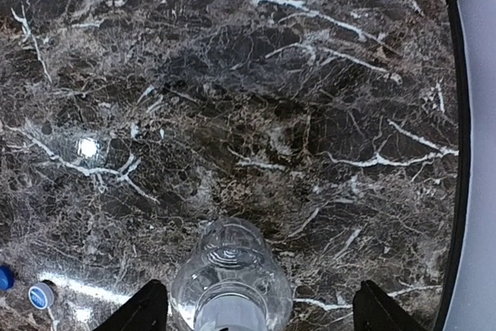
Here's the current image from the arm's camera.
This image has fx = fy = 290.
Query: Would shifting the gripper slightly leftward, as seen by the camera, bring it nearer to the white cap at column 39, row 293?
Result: yes
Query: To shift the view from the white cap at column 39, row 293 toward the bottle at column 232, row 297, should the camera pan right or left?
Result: right
